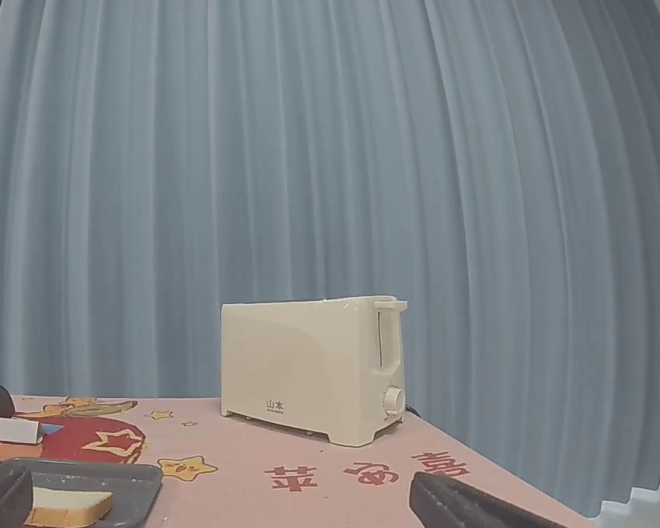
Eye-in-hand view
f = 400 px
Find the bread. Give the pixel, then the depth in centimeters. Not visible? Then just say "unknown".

71,508, 18 cm

